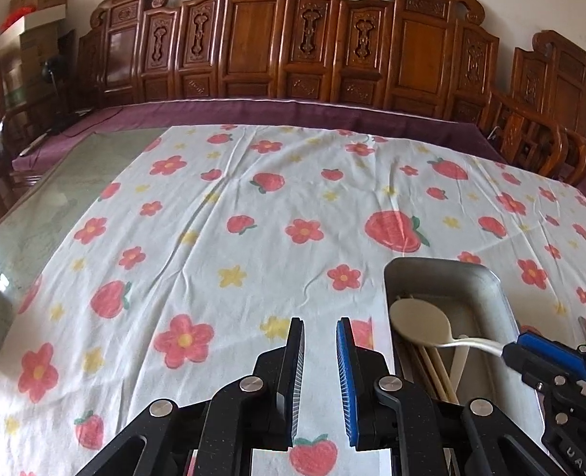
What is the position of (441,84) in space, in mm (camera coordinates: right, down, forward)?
(595, -648, 995)

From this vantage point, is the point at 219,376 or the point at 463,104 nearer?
the point at 219,376

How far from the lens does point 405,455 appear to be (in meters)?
0.048

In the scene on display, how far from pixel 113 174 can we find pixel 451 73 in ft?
4.048

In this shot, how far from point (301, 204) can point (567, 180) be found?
2.908ft

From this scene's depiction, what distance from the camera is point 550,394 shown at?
0.303 ft

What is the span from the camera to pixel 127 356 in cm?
22.5

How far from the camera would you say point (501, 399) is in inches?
7.30

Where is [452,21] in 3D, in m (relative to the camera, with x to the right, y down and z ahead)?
(0.625, -0.919, 0.846)

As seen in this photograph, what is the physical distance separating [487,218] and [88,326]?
55.0 cm

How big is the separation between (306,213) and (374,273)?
0.122 metres

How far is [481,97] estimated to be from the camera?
0.979 meters

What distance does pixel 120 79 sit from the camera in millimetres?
1162

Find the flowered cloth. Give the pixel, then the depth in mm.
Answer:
(225, 234), 345 mm

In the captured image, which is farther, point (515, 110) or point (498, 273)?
point (515, 110)

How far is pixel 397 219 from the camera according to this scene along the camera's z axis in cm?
37.3

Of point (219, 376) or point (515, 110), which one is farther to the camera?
point (515, 110)

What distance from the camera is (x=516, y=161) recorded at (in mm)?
781
